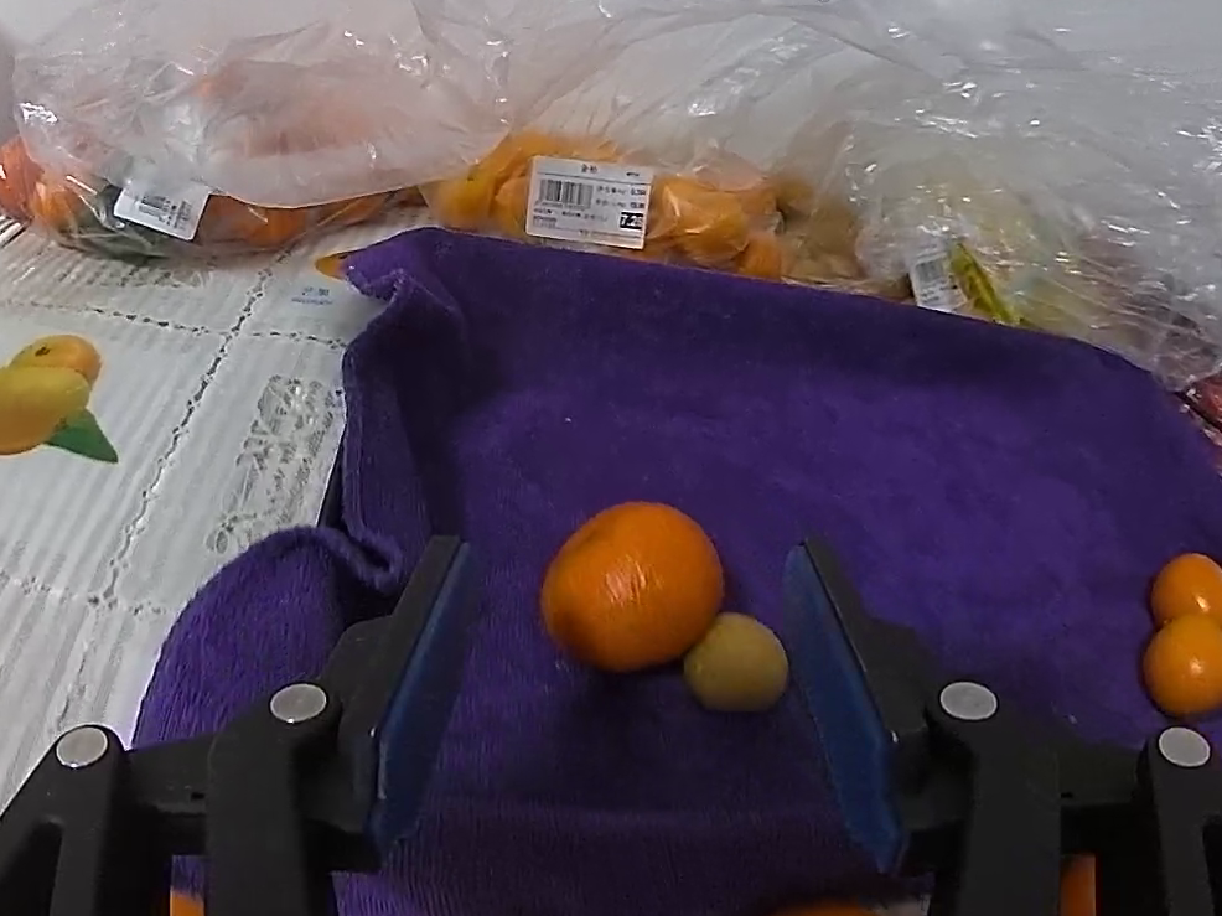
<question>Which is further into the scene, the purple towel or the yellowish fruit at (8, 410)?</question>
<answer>the purple towel</answer>
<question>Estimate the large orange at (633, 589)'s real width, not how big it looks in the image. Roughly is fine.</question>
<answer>around 4 centimeters</answer>
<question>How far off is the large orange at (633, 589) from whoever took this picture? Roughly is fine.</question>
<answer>around 16 centimeters</answer>
